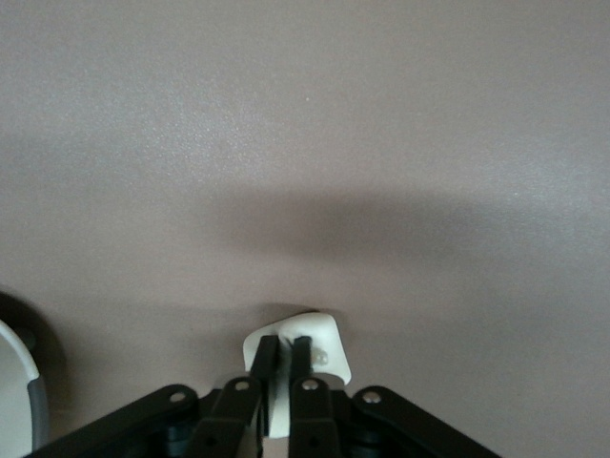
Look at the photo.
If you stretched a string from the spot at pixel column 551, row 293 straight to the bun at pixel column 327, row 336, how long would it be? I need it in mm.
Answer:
Straight line: 116 mm.
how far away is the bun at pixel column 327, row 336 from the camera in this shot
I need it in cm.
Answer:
Its depth is about 16.8 cm.
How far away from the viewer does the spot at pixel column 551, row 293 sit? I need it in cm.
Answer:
Looks like 18.4 cm.
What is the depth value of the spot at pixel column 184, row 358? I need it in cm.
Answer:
About 18.4 cm from the camera.
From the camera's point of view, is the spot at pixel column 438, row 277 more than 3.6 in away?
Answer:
yes
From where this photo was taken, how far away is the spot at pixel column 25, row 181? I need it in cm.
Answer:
I'd estimate 16.9 cm.
